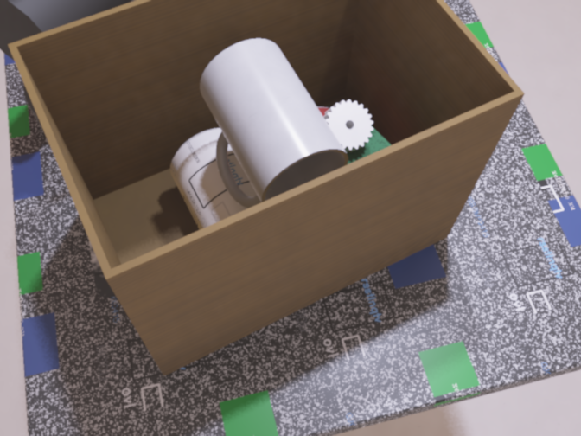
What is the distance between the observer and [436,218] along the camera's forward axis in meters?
0.57

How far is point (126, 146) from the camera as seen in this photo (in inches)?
23.46

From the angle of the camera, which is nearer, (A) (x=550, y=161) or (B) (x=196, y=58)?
(B) (x=196, y=58)

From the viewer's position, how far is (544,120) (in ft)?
5.91

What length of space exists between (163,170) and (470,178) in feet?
1.01

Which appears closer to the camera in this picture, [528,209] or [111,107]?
[111,107]

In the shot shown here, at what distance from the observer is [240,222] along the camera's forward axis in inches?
15.38

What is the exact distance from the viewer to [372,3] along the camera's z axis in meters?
0.57

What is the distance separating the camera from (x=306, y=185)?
15.73 inches

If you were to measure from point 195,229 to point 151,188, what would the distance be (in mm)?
67

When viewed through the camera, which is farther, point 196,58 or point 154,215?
point 154,215

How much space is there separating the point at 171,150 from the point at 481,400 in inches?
42.33

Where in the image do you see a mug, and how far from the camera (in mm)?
[266,122], 458 mm

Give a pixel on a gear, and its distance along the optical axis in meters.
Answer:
[353, 122], 0.534 meters

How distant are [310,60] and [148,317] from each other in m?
0.31

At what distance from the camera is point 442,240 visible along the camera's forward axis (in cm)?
63.1

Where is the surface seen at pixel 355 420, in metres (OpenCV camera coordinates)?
(0.056, 0.173, 0.547)

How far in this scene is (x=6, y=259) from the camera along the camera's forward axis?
1.57 meters

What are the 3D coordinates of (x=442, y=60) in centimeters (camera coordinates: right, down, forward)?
(11.9, -12.3, 50.4)
